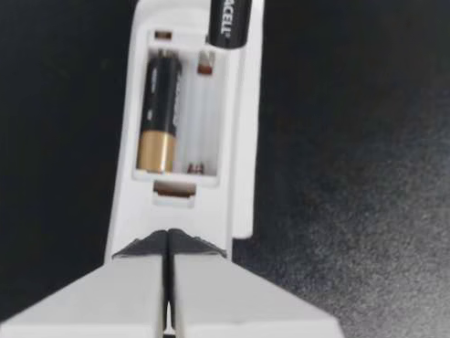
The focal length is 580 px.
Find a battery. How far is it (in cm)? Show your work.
Location: (161, 109)
Edges: (142, 109), (178, 113)
Size in the image = sqrt((178 - 142)^2 + (113 - 109)^2) = 36 px
Real size: about 1.4 cm
Distance = focal length * real size / size in the image = 580 * 1.4 / 36 = 22.6 cm
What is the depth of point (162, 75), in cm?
21.6
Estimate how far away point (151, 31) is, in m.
0.225
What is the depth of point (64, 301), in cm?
7.5
